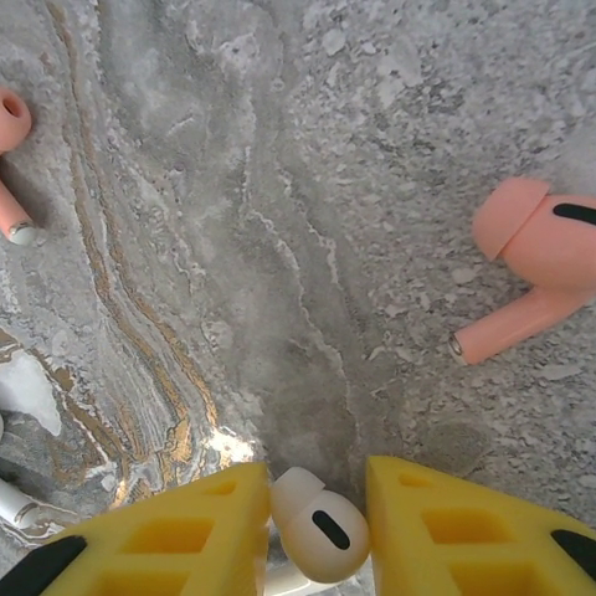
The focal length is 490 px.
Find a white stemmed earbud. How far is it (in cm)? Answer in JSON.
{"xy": [323, 528], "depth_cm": 8.7}
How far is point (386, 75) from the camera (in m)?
0.08
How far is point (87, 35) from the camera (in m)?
0.09
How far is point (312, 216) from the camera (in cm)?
8.9
